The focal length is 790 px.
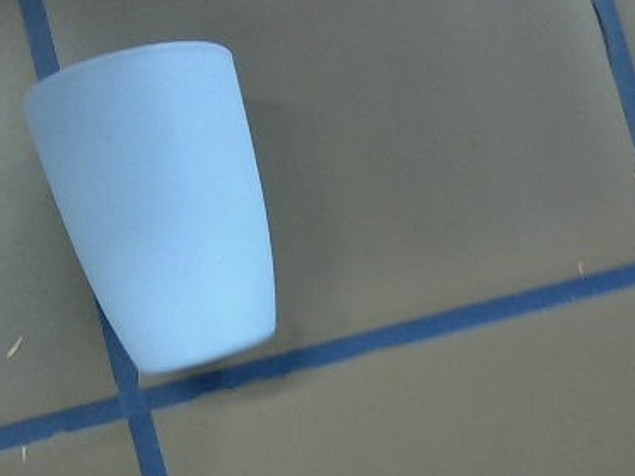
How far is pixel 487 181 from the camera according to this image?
0.345 metres

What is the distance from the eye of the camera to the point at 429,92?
348 mm

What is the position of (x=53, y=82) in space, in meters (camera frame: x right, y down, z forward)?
(-0.086, -0.051, 0.259)

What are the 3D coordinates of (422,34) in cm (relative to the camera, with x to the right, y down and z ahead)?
(4.5, -8.8, 35.1)

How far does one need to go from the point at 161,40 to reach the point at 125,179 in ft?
0.344

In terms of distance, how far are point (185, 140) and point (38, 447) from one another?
14.4 cm

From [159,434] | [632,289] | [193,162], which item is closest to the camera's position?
[193,162]

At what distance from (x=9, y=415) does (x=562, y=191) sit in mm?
250

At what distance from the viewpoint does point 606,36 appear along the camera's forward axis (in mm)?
359

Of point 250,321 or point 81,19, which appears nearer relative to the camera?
point 250,321

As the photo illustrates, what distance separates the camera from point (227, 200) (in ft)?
0.897

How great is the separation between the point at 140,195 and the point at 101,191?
13 millimetres

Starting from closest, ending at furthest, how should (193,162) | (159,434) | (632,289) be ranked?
(193,162), (159,434), (632,289)

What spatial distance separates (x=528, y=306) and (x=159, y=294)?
16.3 cm

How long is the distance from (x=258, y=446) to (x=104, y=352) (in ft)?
0.242

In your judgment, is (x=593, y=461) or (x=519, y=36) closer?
(x=593, y=461)

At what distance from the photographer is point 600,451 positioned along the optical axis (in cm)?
33.5

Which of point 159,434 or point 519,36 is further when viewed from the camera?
point 519,36

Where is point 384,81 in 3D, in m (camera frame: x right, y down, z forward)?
(0.029, -0.067, 0.347)

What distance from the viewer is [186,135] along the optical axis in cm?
26.4

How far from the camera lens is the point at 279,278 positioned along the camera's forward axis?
33.1cm

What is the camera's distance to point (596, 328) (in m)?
0.342

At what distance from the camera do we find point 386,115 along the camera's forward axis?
1.132 ft
